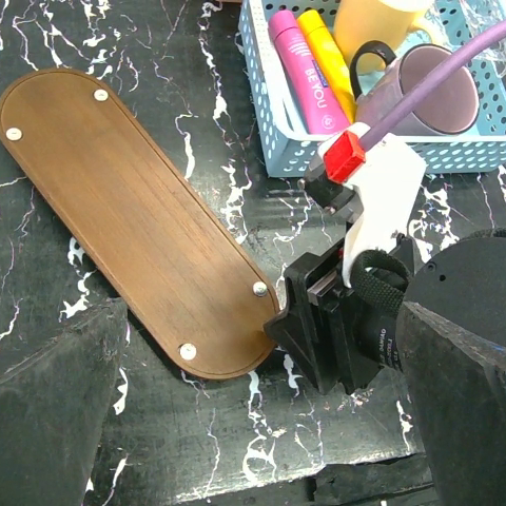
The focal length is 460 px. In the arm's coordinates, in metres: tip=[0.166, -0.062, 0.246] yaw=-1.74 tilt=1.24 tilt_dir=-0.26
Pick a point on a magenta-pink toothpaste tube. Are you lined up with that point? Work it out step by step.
Magenta-pink toothpaste tube: pixel (299, 72)
Spot straight below the gripper: (189, 374)
Offset right in the picture ~ 0.091 m
Offset up in the picture ~ 0.300 m
Picture right, in the arm's axes = (cos(yaw), sin(yaw)) = (cos(-1.74), sin(-1.74)) = (-0.168, -0.986)
Picture up, in the arm's axes = (-sin(yaw), cos(yaw)) = (0.986, -0.168)
Move = offset right * picture right + offset up * picture up = 0.091 * (-0.168, -0.986) + 0.300 * (0.986, -0.168) = (0.281, -0.140) m
New position = tip + move = (0.166, -0.062) + (0.281, -0.140) = (0.447, -0.202) m
Length of the move = sqrt(0.281**2 + (-0.140)**2) = 0.314 m
Lined up (within 0.02 m)? 0.314 >= 0.02, so no
